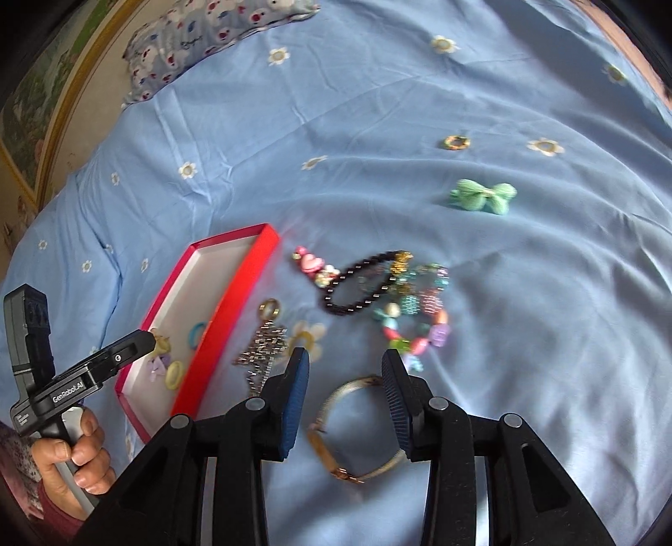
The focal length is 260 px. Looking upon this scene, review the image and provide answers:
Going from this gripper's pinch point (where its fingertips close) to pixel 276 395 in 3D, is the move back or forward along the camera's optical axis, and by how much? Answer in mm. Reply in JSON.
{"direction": "back", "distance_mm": 44}

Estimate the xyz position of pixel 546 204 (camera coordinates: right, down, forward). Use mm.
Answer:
(156, -64, 143)

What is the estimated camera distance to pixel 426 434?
0.069m

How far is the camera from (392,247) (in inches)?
8.12

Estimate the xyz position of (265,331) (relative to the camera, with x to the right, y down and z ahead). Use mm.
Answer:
(-69, 40, 225)

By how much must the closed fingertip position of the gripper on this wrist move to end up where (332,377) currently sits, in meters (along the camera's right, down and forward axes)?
(-0.007, 0.023, 0.035)

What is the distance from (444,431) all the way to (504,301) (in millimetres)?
104

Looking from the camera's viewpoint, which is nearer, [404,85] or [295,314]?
[295,314]

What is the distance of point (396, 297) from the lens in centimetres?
17.5

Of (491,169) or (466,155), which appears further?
(466,155)

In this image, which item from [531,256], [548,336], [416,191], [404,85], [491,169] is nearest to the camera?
[548,336]

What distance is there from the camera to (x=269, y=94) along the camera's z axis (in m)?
0.403

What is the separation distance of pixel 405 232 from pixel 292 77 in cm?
43.9

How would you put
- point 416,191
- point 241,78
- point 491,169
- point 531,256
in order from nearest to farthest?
point 531,256 < point 491,169 < point 416,191 < point 241,78

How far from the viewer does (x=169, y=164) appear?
0.466 meters

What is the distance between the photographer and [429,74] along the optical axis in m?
0.306

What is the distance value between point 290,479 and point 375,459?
5.5 centimetres

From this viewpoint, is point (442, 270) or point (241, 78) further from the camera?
point (241, 78)

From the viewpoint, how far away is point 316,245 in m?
0.258

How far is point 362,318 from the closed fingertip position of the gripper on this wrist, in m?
0.057

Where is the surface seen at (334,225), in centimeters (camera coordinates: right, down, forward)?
(-0.7, -6.3, 25.6)

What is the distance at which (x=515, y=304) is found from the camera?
0.129m

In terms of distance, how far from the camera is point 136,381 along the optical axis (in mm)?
290

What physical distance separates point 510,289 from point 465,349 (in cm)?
4.9

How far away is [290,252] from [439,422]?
238 mm

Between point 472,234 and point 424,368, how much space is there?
10.2 centimetres

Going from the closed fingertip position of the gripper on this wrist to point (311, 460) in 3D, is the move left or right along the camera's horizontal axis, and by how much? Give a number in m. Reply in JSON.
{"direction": "left", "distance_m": 0.019}
